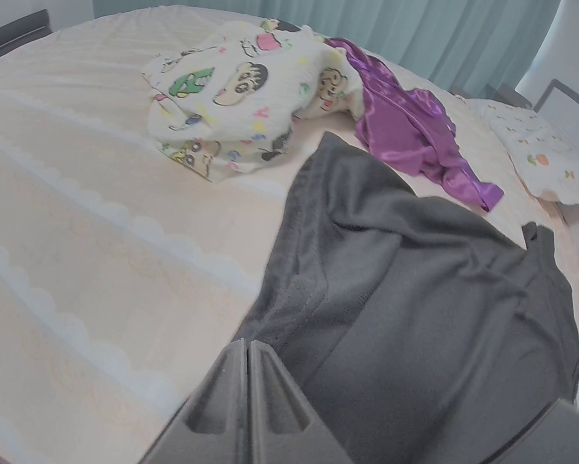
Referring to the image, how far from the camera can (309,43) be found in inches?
6.50

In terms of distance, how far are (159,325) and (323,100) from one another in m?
0.25

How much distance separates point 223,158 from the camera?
165mm

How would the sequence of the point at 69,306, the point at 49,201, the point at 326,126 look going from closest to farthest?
the point at 69,306, the point at 49,201, the point at 326,126

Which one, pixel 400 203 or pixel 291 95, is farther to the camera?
pixel 400 203

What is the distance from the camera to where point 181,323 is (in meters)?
0.11

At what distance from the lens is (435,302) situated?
0.16 meters

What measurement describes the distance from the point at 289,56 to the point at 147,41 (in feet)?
1.51

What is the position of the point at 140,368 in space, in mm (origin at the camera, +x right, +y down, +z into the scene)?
(-73, 71, 86)

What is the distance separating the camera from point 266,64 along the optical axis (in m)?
0.15

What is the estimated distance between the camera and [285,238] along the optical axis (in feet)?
0.48

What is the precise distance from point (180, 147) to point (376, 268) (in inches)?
6.92

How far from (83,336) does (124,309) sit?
0.03 m

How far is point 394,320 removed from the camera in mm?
139

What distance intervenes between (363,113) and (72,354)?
0.33 meters

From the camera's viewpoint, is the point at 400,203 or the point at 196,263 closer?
the point at 196,263

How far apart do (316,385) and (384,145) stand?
0.796 feet

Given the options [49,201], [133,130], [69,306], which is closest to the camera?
[69,306]

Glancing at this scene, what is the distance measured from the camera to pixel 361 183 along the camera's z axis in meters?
0.18

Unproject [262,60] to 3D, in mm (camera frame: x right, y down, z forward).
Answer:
(-17, -142, 157)

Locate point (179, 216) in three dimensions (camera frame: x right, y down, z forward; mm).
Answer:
(-75, -11, 140)

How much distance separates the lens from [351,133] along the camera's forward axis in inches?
10.58

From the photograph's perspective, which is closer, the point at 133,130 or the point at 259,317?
the point at 259,317
